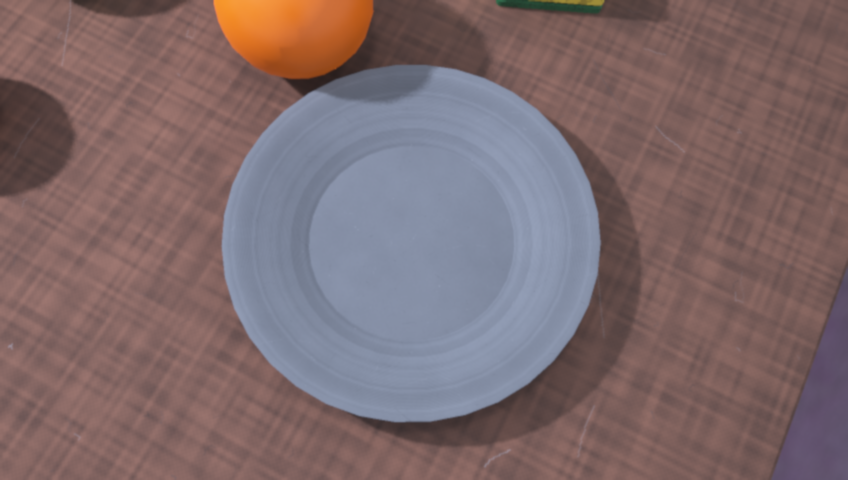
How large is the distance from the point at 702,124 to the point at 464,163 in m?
0.125

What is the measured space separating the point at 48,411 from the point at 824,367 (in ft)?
1.424

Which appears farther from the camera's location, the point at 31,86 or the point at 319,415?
the point at 31,86

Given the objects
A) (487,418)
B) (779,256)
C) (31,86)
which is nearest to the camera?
(487,418)

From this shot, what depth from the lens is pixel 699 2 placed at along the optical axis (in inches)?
16.00

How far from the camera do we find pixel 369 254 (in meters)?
0.355

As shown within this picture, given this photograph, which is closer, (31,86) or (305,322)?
(305,322)

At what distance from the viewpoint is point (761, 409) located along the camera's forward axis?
336 millimetres

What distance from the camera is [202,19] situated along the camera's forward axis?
40.2 cm

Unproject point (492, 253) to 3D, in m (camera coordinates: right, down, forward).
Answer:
(0.033, 0.006, 0.355)

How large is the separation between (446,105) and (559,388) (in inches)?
5.79

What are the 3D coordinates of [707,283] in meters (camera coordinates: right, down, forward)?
(0.135, 0.021, 0.355)

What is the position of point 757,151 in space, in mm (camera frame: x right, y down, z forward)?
(169, -45, 378)

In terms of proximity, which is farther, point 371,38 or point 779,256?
point 371,38

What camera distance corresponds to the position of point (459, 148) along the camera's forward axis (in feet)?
1.218

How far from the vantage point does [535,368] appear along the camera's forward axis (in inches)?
12.72

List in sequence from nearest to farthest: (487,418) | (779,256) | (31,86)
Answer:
(487,418), (779,256), (31,86)

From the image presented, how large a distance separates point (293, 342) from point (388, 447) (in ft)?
0.206

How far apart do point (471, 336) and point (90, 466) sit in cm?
17.7

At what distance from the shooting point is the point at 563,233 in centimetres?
34.8

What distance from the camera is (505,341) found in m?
0.334

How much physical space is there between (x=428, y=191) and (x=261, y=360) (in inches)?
4.44

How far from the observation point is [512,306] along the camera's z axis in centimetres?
34.3
